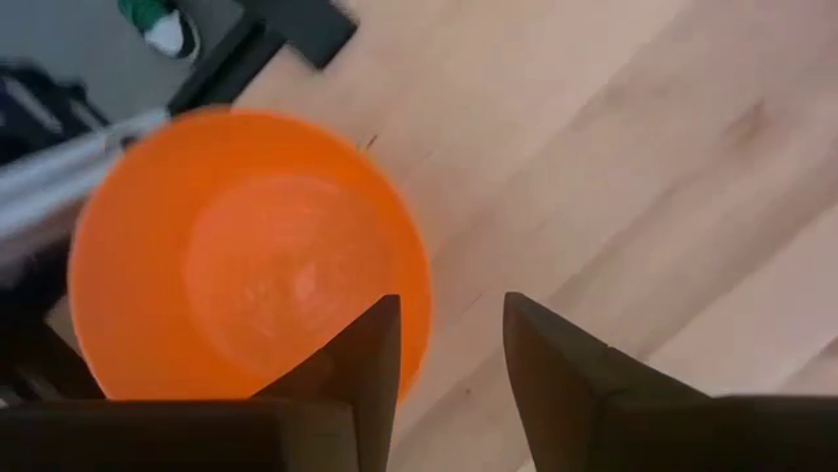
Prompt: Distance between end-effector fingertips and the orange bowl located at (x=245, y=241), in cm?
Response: 10.6cm

